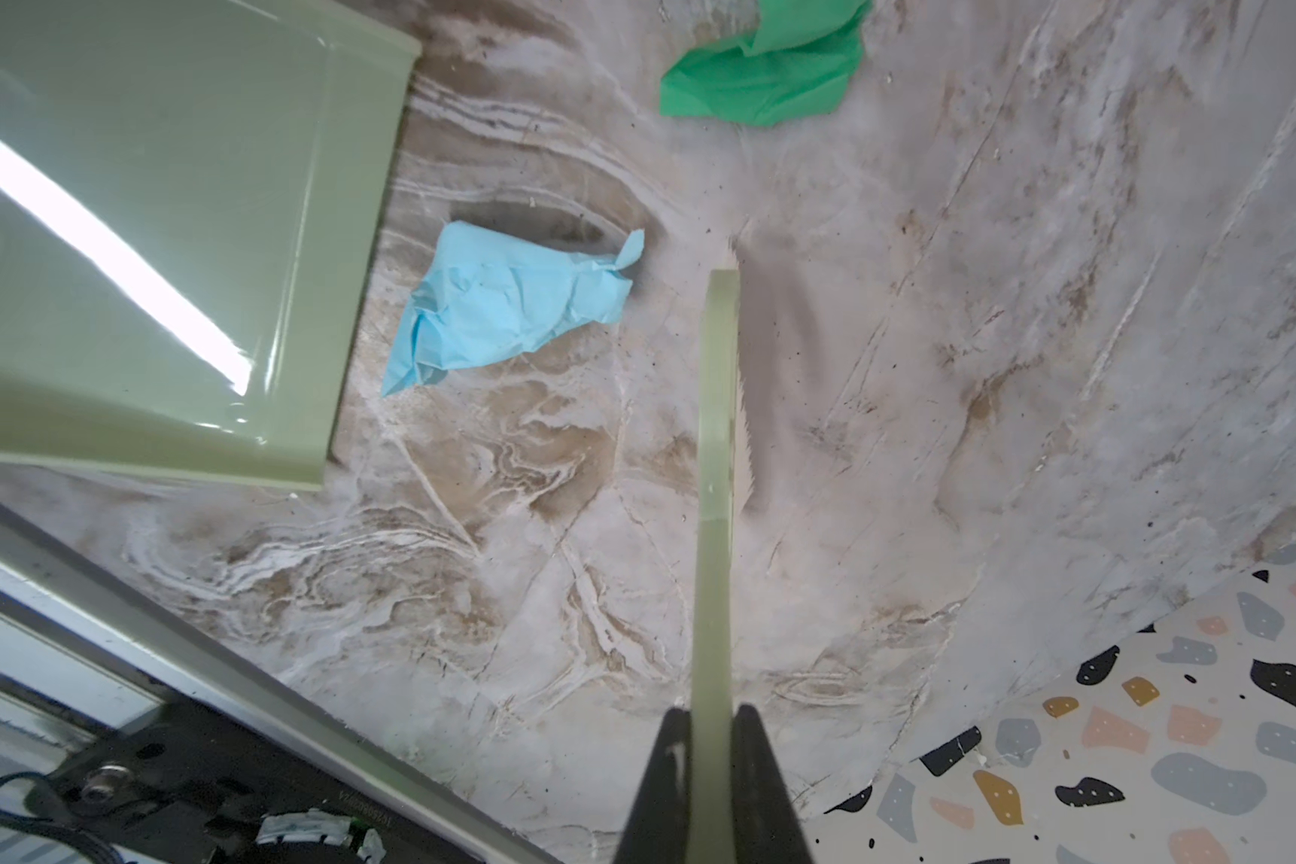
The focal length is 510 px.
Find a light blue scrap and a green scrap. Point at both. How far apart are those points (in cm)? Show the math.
Light blue scrap: at (504, 293), depth ≈ 15.7 cm
Green scrap: at (775, 74), depth ≈ 15.0 cm
Offset in the image plane ≈ 10.2 cm
Depth offset = 15.7 - 15.0 = 0.7 cm
Straight-line distance = √(offset in the image plane² + depth offset²) = √(10.2² + 0.7²) = 10.2 cm
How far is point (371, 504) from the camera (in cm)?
18.9
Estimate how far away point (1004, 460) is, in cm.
26.6
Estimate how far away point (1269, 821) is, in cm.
34.5
